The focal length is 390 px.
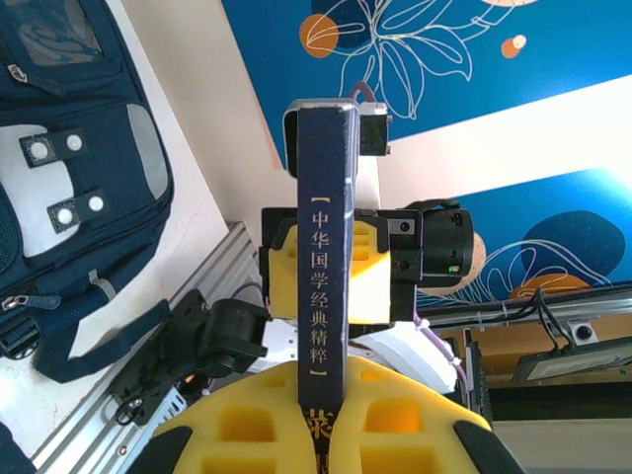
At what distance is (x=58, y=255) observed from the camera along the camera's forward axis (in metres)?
0.349

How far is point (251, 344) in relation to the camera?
0.463 m

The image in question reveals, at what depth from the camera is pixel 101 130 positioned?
15.08 inches

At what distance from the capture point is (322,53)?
611 millimetres

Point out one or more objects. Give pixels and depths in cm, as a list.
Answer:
- bag (69, 148): 35.1 cm

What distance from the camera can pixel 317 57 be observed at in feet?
2.018

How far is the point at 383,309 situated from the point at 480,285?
2.089 feet

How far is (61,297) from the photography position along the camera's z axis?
0.370 metres

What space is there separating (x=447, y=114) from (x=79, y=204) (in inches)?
20.69

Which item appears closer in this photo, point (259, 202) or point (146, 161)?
point (146, 161)

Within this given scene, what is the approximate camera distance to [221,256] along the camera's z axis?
0.696m

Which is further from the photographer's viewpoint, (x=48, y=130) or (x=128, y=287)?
(x=128, y=287)

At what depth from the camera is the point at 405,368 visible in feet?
1.472

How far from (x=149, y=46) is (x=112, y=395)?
21.59 inches

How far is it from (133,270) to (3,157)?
181mm

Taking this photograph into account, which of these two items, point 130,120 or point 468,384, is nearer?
point 130,120

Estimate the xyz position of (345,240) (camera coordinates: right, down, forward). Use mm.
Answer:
(5, 1, 65)

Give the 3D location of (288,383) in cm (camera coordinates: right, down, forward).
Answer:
(-0.6, 3.0, 7.9)
